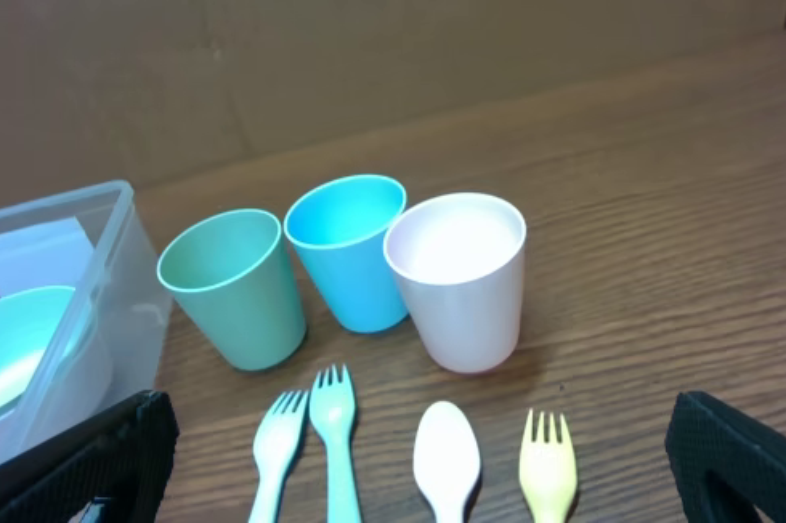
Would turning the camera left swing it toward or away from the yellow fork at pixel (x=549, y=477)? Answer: Away from
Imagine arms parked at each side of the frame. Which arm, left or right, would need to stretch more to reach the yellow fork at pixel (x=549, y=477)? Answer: Left
